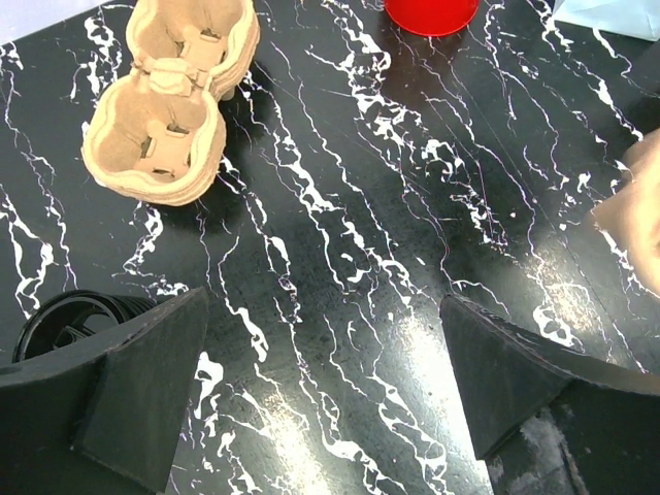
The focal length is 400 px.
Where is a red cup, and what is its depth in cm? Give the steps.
Pixel: (425, 18)
Endpoints: (391, 18), (471, 18)
Size in pixels = 471 - 391 = 80 px
Real size ≈ 8.5 cm
Depth = focal length * real size / size in pixels = 400 * 8.5 / 80 = 42.5 cm
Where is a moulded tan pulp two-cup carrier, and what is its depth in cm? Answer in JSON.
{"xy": [157, 133], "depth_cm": 37.7}
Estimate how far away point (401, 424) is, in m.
0.351
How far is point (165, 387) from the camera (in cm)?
11.1
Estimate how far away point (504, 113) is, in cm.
41.1
